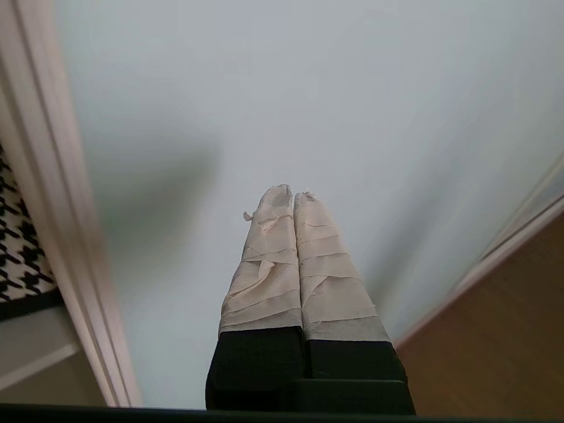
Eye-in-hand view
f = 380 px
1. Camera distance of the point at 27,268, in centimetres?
Around 29.5 cm.
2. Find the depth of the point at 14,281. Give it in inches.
About 11.4 in from the camera.
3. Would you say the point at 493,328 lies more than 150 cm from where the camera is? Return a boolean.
false
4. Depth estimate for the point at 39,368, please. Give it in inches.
12.5 in or so.
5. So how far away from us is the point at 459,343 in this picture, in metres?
Its depth is about 1.106 m.
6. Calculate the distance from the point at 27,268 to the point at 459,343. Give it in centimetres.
The distance is about 111.8 cm.
